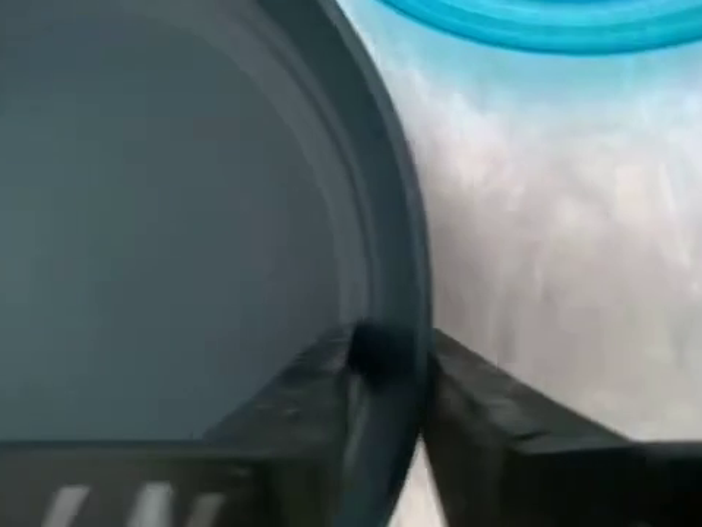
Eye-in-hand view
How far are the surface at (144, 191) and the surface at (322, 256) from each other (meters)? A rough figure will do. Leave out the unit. 0.05
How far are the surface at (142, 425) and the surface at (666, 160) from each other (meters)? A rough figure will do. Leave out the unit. 0.14
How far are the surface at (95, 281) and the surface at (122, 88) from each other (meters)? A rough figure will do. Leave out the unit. 0.05
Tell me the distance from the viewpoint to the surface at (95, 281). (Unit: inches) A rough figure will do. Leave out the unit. 5
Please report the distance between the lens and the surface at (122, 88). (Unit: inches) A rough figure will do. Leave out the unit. 5
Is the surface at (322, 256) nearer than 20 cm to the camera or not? yes
